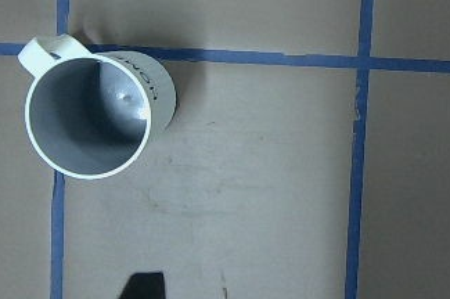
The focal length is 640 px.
Input: Are my fingertips within 80 centimeters of the cup located at 97,115?
a. Yes
b. No
Output: a
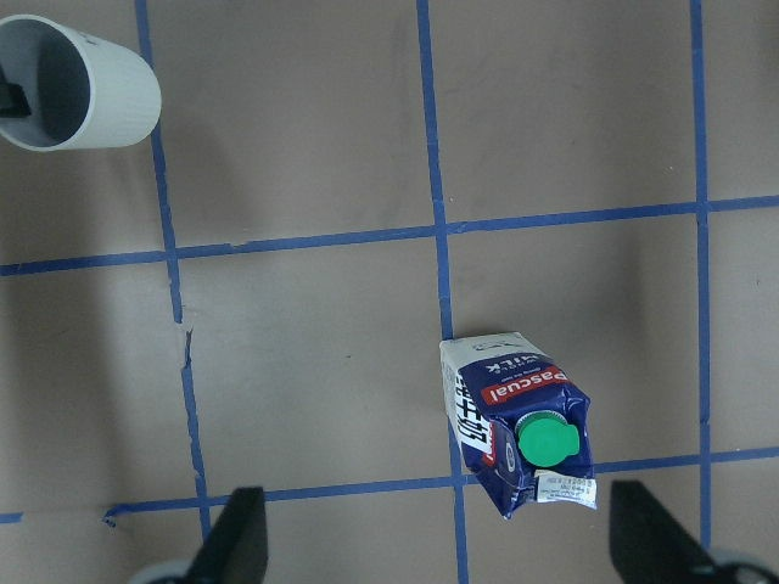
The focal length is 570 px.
Input: Are my fingertips within 8 centimeters of the carton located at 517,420?
a. No
b. Yes
Output: a
